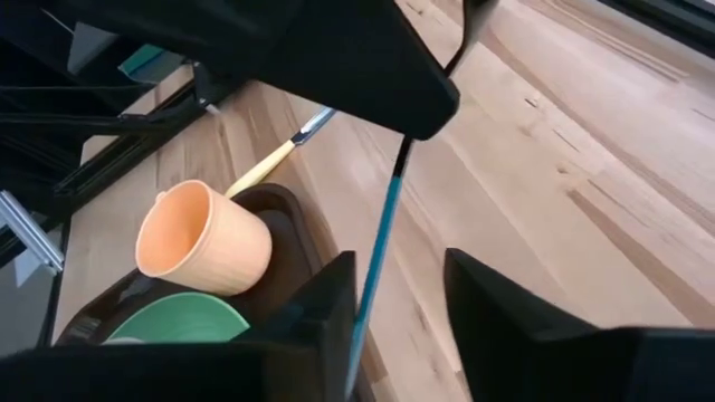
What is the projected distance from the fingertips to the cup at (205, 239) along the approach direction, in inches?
Looks like 6.1 inches.
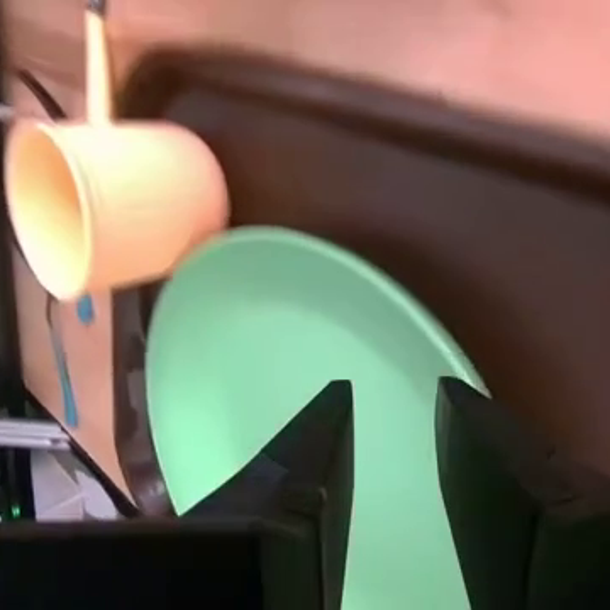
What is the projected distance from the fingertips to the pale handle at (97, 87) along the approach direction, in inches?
Looks like 11.9 inches.
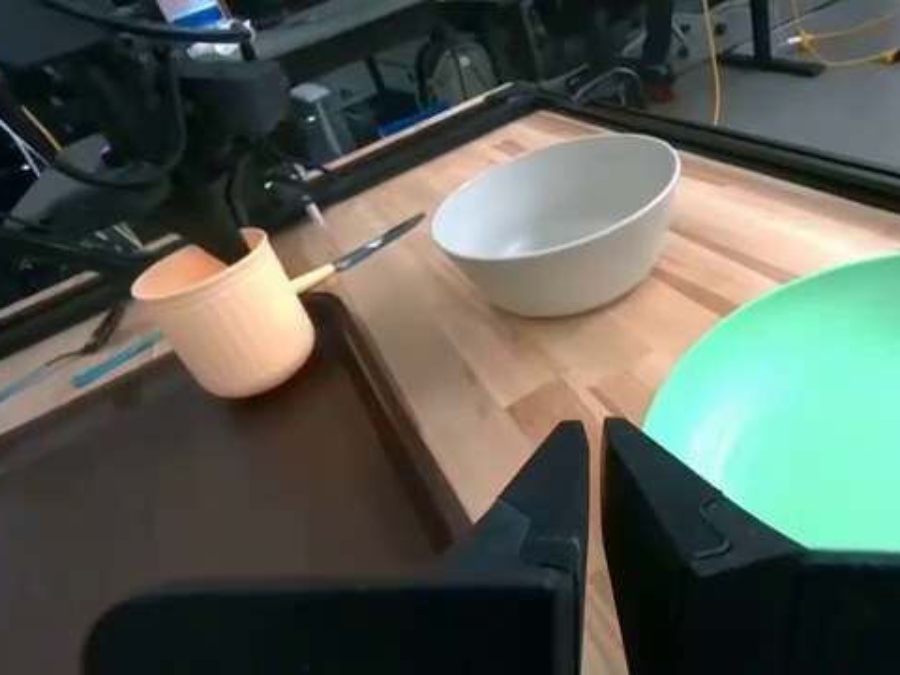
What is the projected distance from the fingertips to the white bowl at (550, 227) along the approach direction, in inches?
Looks like 15.2 inches.
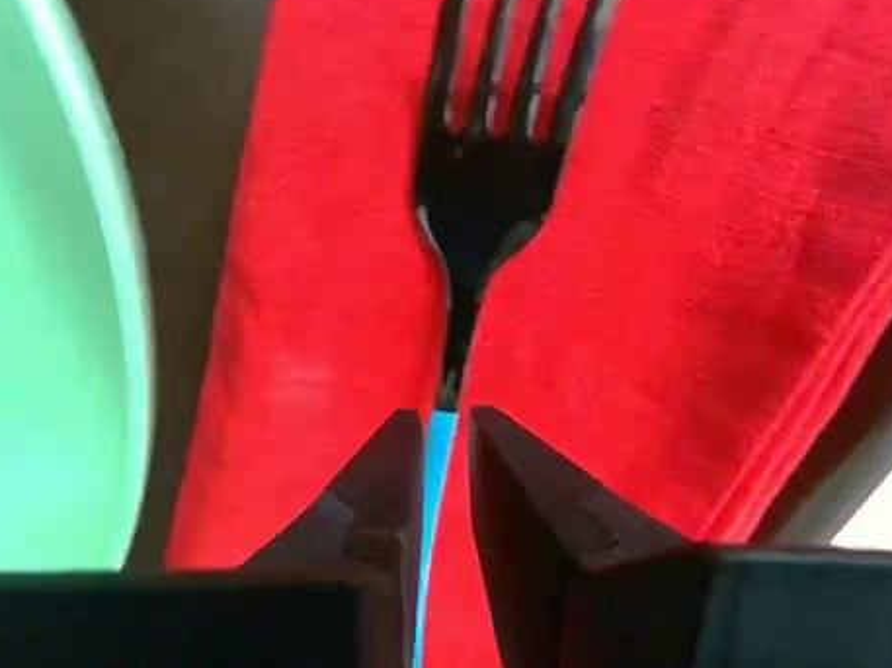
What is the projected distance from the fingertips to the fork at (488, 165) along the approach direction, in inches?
Looks like 0.7 inches.
